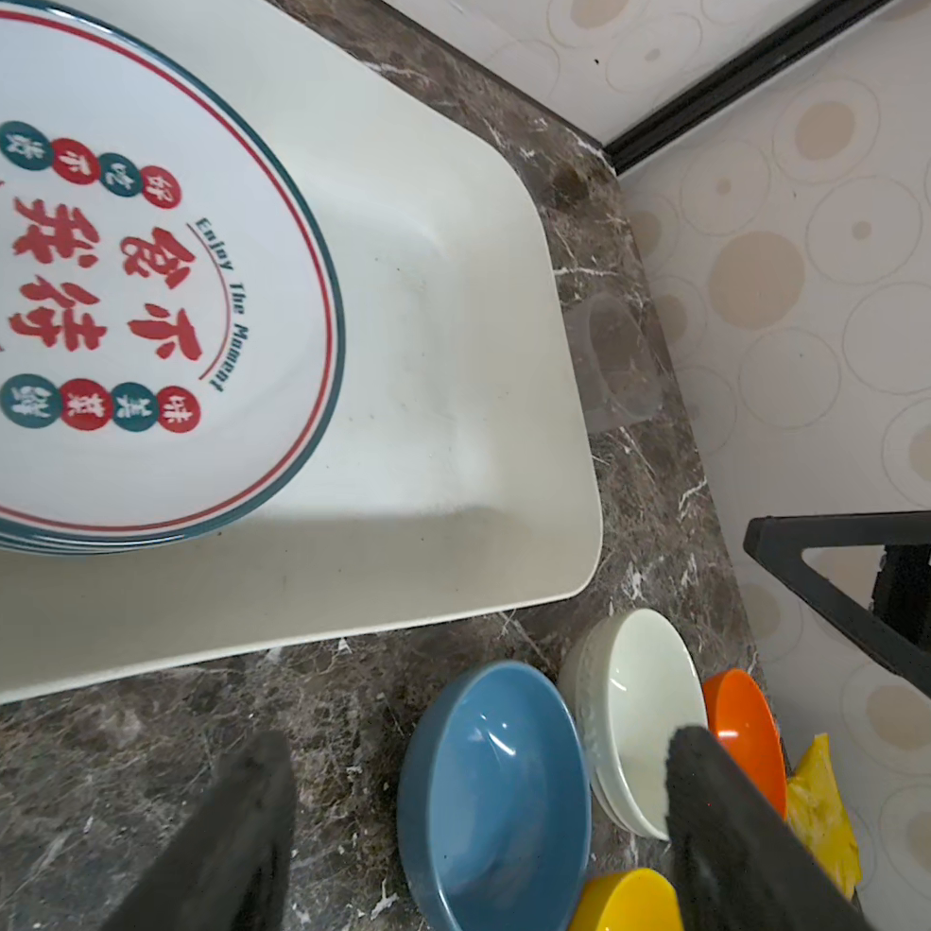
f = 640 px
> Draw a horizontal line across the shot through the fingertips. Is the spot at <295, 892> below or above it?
Below
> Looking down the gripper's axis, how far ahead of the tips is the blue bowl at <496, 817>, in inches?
5.6
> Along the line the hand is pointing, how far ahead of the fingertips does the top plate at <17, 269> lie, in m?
0.163
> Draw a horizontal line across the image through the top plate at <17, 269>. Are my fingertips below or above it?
Below
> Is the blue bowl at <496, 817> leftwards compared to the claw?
No
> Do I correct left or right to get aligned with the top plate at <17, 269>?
left
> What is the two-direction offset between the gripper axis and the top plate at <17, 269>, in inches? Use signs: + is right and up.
-6.3, 1.1
